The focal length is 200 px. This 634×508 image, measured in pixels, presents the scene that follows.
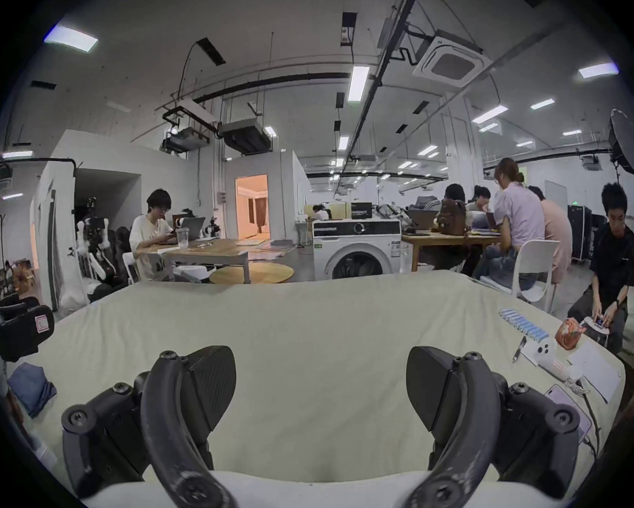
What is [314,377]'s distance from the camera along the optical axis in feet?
1.113

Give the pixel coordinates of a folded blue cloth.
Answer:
(30,386)

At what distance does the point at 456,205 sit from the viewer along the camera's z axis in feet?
3.775

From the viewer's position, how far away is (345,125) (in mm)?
7002

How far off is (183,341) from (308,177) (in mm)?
8149

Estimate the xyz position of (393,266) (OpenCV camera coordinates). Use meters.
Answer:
(0.517, 0.085, 1.273)

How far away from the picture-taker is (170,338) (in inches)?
17.04

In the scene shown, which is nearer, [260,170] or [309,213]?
[260,170]

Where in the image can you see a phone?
(565, 399)

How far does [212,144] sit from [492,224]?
6893mm

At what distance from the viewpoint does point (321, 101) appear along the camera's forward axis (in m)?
5.756

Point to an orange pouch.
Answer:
(569, 335)

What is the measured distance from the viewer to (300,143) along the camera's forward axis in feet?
24.517

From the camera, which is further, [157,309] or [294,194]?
[294,194]

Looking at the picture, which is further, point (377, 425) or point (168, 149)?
point (168, 149)

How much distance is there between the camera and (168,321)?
0.527 m

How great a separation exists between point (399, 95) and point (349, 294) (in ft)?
24.576

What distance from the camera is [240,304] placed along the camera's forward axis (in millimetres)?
707

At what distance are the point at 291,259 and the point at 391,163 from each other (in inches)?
250.83

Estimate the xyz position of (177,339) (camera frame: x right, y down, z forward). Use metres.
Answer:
(-0.397, 0.239, 0.437)
